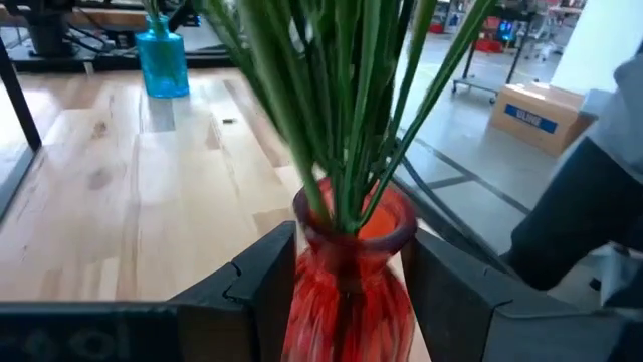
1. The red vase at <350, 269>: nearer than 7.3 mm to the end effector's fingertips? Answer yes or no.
no
